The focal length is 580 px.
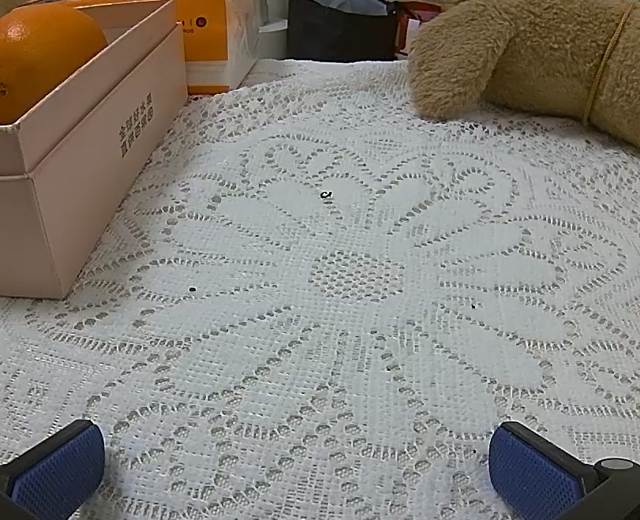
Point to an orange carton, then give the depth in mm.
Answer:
(207,28), 325 mm

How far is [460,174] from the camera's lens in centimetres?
27.2

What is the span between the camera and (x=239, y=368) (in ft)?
0.56

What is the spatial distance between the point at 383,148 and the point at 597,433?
18.3cm

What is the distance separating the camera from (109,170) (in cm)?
22.8

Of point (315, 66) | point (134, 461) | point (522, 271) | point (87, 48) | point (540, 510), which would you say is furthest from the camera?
point (315, 66)

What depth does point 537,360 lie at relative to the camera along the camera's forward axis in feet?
0.57

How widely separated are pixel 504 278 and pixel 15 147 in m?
0.17

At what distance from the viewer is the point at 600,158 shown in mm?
300

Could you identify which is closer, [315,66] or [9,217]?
[9,217]

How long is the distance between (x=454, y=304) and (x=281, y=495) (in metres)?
0.09

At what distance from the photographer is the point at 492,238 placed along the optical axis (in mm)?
228

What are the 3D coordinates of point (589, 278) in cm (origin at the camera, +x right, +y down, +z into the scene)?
(10.3, 0.6, 20.9)

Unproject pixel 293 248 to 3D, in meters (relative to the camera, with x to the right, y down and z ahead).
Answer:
(-0.010, -0.004, 0.220)

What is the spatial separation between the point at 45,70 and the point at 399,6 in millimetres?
1489

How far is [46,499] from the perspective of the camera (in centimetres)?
9.5

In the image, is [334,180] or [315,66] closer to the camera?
[334,180]

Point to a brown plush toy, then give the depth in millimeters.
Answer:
(605,65), 287 millimeters

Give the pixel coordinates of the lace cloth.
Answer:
(368,294)

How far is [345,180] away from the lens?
0.27 m
